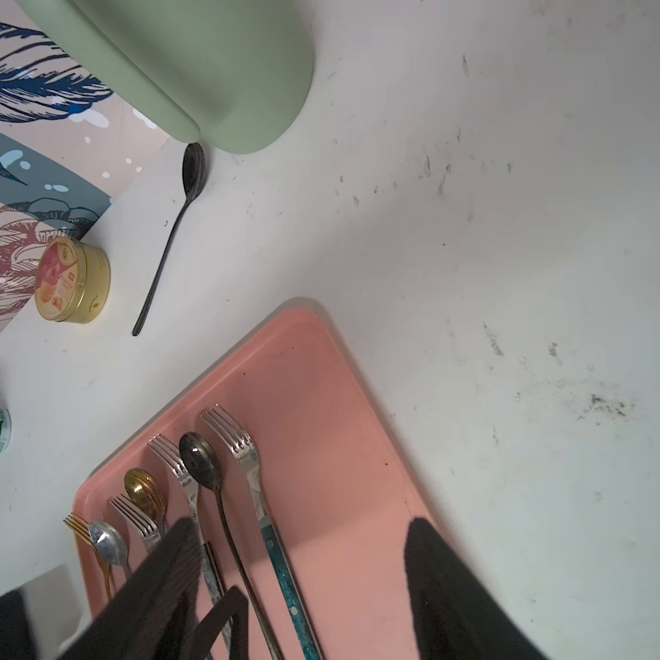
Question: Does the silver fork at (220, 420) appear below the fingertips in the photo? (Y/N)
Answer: N

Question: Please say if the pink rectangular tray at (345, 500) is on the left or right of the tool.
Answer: right

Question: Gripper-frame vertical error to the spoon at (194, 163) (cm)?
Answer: up by 5.7 cm

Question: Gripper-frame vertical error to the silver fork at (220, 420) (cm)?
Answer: down by 14.3 cm

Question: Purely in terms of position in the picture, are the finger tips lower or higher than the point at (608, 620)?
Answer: higher

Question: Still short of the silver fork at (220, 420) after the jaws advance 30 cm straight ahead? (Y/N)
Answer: N

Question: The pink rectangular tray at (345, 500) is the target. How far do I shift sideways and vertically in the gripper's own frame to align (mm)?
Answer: right by 33 mm, down by 149 mm

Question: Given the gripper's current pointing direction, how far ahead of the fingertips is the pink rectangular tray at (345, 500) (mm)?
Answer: 135 mm

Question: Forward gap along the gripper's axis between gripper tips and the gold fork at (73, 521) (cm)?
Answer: 22.3 cm

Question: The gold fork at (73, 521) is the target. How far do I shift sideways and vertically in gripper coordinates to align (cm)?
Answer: left by 26.2 cm, down by 28.9 cm

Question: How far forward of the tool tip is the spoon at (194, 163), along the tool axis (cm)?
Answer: 35.9 cm

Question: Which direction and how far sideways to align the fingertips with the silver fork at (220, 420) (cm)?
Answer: left by 7.8 cm

